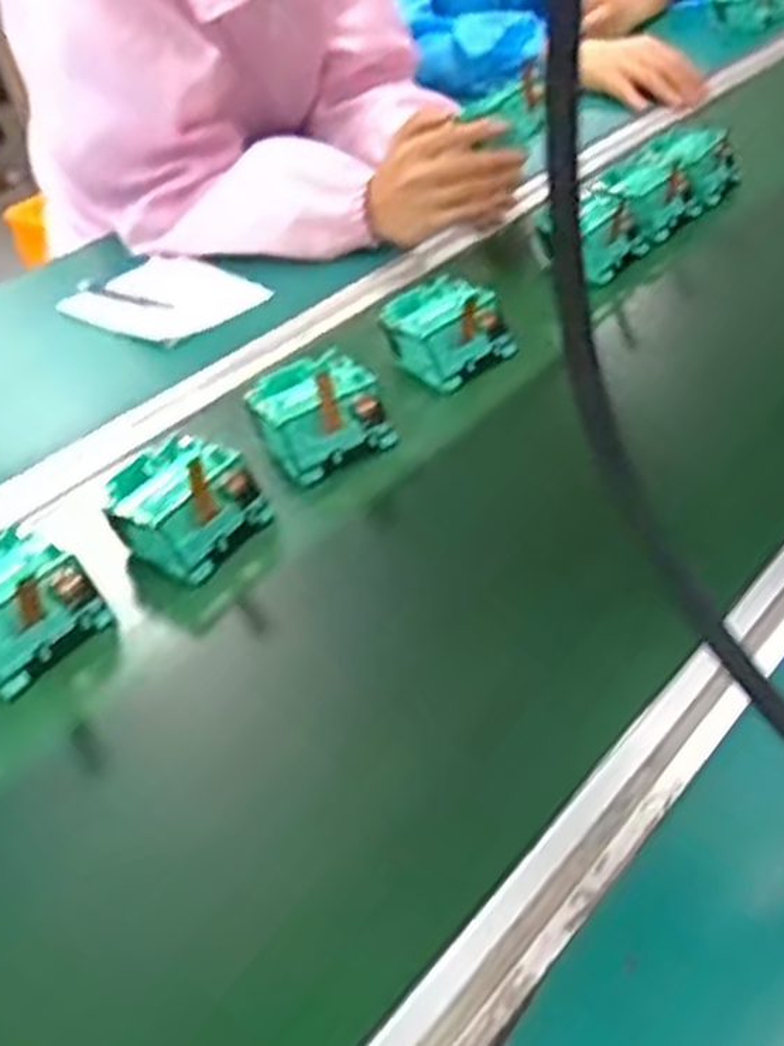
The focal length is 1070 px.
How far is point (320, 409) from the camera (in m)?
0.680
